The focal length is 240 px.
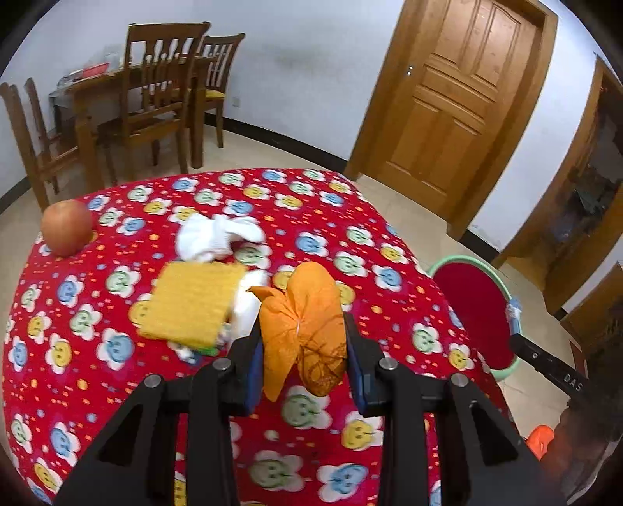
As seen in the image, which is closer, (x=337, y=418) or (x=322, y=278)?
(x=322, y=278)

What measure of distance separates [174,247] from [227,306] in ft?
0.384

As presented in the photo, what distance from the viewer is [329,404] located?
0.526ft

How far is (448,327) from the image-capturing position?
238mm

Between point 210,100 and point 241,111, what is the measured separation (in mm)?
580

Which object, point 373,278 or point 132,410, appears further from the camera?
point 373,278

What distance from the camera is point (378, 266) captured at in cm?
28.1

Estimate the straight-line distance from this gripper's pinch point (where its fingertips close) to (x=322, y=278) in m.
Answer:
0.031

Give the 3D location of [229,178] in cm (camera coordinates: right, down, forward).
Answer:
(-12.2, -12.3, 34.1)

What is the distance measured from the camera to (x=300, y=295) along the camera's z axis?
10.6 centimetres

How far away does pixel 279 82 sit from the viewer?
1.442 metres

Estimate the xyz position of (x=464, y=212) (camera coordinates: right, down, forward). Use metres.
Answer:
(1.073, -0.310, 1.384)

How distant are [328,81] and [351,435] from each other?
1770 mm

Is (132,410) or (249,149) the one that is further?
(249,149)

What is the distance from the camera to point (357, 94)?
4.208 feet

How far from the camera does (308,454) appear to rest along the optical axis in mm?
127

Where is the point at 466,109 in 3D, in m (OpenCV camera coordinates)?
(1.061, -0.999, 1.122)

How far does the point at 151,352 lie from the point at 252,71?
206.3cm

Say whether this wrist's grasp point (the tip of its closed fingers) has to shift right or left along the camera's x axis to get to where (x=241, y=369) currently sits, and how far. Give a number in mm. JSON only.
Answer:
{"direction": "left", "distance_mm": 24}

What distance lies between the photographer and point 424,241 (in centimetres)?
139.0

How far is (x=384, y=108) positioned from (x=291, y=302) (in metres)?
1.705

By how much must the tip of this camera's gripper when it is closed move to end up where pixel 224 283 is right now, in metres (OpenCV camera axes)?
(-0.066, -0.014, 0.049)

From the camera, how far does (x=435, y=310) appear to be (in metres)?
0.250

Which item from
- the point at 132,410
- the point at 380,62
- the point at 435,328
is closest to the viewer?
the point at 132,410

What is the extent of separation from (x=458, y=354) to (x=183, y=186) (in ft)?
1.385

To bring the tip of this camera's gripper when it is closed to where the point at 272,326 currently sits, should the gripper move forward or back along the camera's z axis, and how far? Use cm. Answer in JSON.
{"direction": "back", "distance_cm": 3.2}

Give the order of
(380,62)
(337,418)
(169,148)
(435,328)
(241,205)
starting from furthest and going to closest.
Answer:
(169,148) > (380,62) > (241,205) > (435,328) > (337,418)
